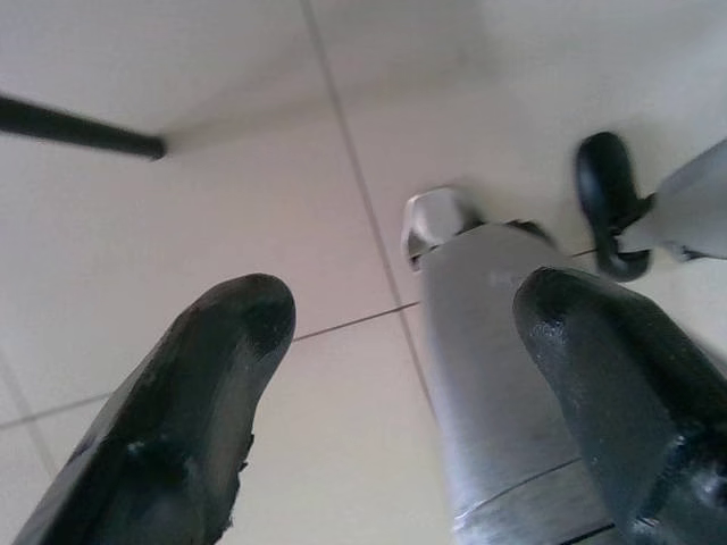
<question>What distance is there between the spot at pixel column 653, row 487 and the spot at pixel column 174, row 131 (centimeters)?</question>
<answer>~66.0 cm</answer>
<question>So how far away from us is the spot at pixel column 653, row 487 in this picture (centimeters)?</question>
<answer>~6.4 cm</answer>
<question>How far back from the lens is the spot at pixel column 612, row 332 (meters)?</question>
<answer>~0.071 m</answer>
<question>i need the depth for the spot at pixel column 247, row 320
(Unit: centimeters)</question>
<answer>~8.4 cm</answer>
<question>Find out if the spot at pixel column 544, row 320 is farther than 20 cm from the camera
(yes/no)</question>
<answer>no</answer>
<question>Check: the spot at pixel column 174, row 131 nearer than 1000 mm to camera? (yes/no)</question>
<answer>yes</answer>
